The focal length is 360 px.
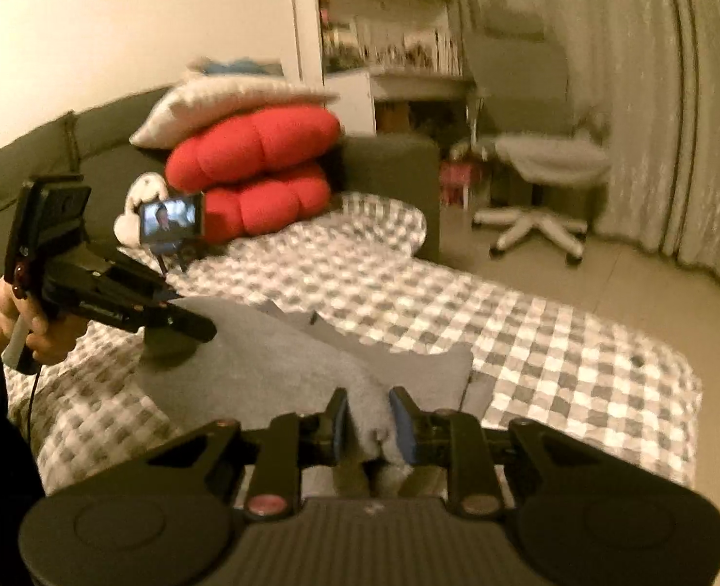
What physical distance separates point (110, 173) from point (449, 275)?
2.903 ft

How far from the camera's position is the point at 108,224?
2.476ft

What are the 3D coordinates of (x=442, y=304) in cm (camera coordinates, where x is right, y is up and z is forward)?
(9.4, -1.2, 40.4)

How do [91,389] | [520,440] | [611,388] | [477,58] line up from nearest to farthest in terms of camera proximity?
[520,440]
[611,388]
[91,389]
[477,58]

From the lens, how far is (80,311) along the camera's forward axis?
20.0 centimetres

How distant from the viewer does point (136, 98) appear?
0.81 meters

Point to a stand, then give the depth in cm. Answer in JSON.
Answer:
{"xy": [176, 246], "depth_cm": 56.4}

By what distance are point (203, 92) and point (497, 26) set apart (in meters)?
1.49

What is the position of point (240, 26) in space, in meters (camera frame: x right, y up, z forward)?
(-0.468, 1.029, 1.053)

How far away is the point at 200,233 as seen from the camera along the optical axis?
56.0 centimetres

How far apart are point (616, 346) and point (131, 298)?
44.1 centimetres

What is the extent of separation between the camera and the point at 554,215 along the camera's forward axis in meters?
1.47

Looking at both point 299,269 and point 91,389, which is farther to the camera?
point 299,269

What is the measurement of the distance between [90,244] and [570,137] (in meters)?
1.84

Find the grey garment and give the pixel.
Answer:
[269, 362]

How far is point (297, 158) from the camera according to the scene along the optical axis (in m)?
0.68

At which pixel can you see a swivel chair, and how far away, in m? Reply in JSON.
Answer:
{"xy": [536, 173], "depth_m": 1.133}

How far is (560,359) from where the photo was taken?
297 millimetres

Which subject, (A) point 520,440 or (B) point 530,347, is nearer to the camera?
(A) point 520,440

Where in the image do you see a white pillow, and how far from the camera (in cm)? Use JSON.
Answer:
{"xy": [220, 105], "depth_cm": 60.3}

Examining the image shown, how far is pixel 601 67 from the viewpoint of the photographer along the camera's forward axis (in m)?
1.16
